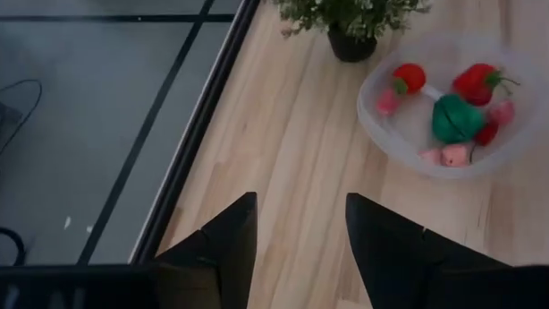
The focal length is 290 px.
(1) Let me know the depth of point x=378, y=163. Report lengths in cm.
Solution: about 36.4 centimeters
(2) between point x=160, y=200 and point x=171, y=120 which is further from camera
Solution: point x=171, y=120
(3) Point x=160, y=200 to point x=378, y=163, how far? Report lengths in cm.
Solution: about 30.5 centimeters
